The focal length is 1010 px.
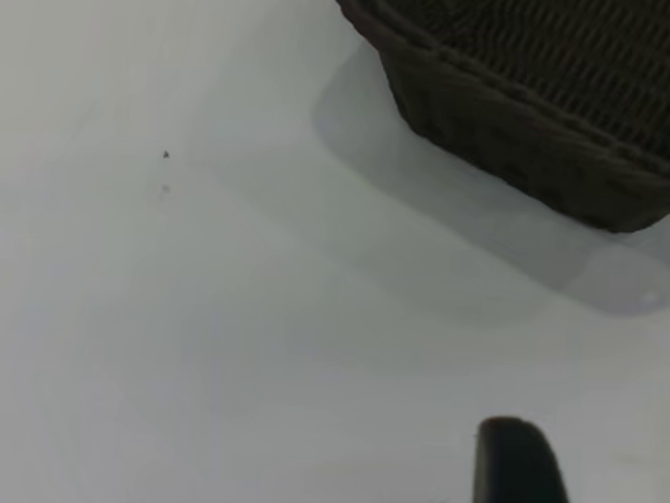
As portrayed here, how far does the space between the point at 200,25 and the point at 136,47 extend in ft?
0.118

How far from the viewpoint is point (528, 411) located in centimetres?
43.0

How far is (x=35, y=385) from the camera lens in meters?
0.445

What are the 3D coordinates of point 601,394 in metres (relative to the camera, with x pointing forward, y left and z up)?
(0.432, -0.113, -0.061)

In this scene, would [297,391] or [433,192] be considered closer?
[297,391]

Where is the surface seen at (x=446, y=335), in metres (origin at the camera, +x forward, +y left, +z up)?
(0.448, -0.049, -0.037)

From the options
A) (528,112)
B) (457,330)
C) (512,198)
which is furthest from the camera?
(512,198)

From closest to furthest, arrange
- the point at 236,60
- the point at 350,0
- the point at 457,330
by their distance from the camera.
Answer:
the point at 350,0, the point at 457,330, the point at 236,60

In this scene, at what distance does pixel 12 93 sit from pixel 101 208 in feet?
0.288

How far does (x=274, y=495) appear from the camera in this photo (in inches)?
16.41

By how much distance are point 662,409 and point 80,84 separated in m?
0.324

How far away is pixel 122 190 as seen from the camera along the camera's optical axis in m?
0.492

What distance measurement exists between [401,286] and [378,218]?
3.8 centimetres

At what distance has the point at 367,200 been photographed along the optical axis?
484 millimetres

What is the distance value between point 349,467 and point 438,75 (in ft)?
0.543

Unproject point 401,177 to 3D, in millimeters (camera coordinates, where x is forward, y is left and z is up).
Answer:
(490, -32, 36)

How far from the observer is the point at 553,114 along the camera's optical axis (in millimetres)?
389

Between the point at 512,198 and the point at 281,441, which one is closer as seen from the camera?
the point at 281,441

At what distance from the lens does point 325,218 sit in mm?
480

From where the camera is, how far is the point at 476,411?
43.0cm

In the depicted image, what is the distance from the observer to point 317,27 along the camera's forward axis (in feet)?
1.759

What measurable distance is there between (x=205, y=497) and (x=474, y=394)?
12.1 centimetres

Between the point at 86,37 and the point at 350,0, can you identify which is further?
the point at 86,37
